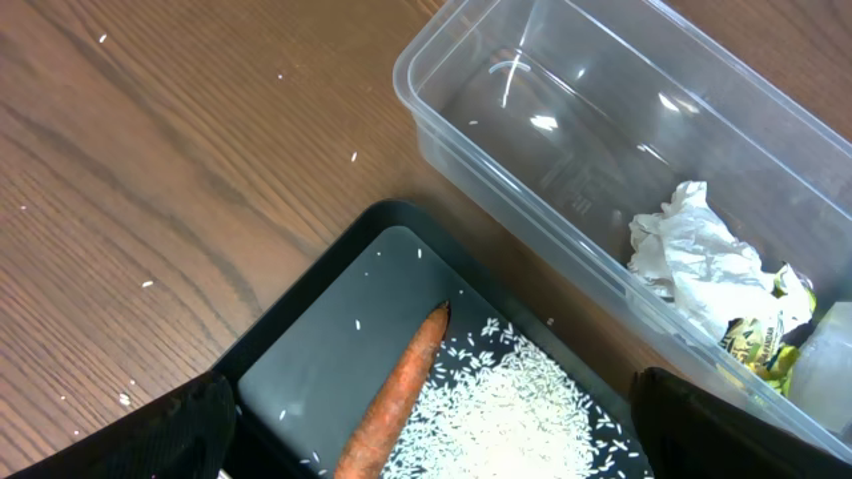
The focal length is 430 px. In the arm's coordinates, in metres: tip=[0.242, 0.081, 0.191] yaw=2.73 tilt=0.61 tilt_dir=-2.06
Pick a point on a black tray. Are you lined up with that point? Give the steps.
Black tray: pixel (309, 371)
Going straight down, the gripper lands at: (409, 336)
Error right in the image ≈ -0.066 m
Error up in the image ≈ -0.023 m
Image right, in the arm's axes = (cos(yaw), sin(yaw)) = (cos(2.73), sin(2.73)) = (-0.916, 0.400)
Image up, in the arm's axes = (-sin(yaw), cos(yaw)) = (-0.400, -0.916)
Move = error right * image right + error up * image up = -0.066 * (-0.916, 0.400) + (-0.023) * (-0.400, -0.916) = (0.070, -0.005) m
New position = tip + move = (0.242, 0.081) + (0.070, -0.005) = (0.312, 0.076) m
Length of the move = sqrt(0.070^2 + (-0.005)^2) = 0.070 m
Lined up (within 0.02 m)? 0.070 >= 0.02, so no
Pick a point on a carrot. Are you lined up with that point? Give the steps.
Carrot: pixel (374, 438)
Going straight down, the gripper lands at: (409, 336)
Error right in the image ≈ -0.021 m
Error up in the image ≈ -0.059 m
Image right, in the arm's axes = (cos(yaw), sin(yaw)) = (cos(2.73), sin(2.73)) = (-0.916, 0.400)
Image up, in the arm's axes = (-sin(yaw), cos(yaw)) = (-0.400, -0.916)
Move = error right * image right + error up * image up = -0.021 * (-0.916, 0.400) + (-0.059) * (-0.400, -0.916) = (0.043, 0.046) m
New position = tip + move = (0.242, 0.081) + (0.043, 0.046) = (0.285, 0.127) m
Length of the move = sqrt(0.043^2 + 0.046^2) = 0.063 m
Lined up (within 0.02 m)? 0.063 >= 0.02, so no
